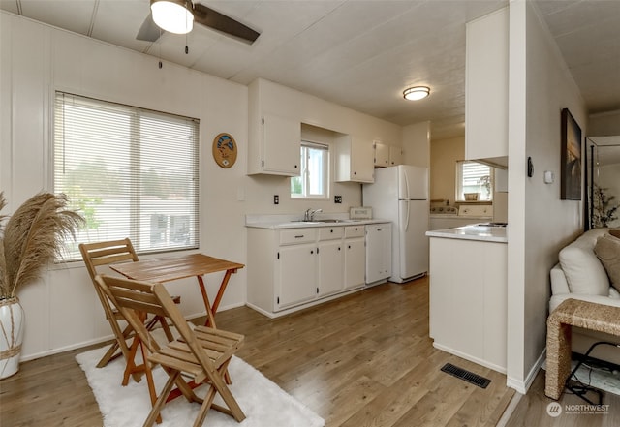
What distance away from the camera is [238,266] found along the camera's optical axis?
2.02 metres

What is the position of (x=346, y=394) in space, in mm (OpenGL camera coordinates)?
(222, -1107, -1820)

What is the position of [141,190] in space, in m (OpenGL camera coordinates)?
(-1.58, 0.22, -2.80)

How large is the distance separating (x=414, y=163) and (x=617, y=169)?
273 cm

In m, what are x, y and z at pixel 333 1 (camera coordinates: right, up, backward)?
(0.16, 1.45, -2.04)

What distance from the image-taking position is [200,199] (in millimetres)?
3123

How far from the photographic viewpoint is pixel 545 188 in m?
2.24

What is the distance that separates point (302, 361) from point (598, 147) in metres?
5.01

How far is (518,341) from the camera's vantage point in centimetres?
188

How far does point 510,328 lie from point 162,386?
226 centimetres

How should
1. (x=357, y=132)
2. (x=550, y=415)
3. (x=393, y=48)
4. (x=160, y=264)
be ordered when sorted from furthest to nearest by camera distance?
(x=357, y=132)
(x=393, y=48)
(x=160, y=264)
(x=550, y=415)

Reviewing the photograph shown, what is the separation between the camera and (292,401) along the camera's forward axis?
173 cm

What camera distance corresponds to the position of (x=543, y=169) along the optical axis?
219 cm

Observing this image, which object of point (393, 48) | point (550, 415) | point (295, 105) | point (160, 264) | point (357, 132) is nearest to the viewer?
point (550, 415)

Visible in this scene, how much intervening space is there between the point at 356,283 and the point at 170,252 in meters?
2.27

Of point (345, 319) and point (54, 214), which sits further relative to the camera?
point (345, 319)

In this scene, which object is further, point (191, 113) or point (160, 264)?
point (191, 113)

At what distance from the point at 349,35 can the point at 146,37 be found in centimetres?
151

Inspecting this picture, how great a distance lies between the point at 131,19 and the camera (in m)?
2.24

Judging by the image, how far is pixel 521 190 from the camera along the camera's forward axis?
1.86 meters

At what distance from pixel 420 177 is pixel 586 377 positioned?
309 centimetres

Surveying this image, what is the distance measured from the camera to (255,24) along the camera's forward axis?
7.58 ft

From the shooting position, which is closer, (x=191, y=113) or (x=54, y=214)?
(x=54, y=214)
